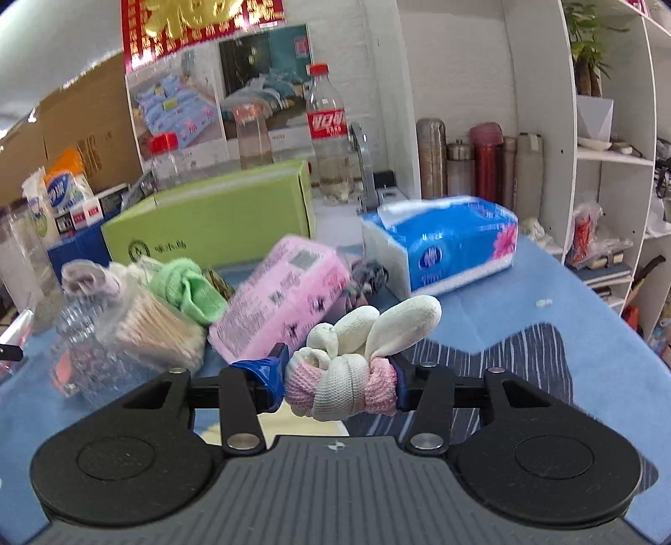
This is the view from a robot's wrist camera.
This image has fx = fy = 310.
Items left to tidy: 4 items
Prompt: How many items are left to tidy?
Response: 4 items

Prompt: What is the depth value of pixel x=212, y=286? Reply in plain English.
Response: It's about 27.6 cm away.

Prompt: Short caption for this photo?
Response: Gripper holding bundled socks over a cluttered table

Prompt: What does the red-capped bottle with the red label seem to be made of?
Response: It seems to be made of clear plastic.

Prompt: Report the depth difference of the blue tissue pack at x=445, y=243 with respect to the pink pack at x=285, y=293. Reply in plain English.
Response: 3.7 cm more distance.

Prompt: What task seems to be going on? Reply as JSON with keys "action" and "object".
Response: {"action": "picking up or moving", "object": "pink-and-white sock bundle"}

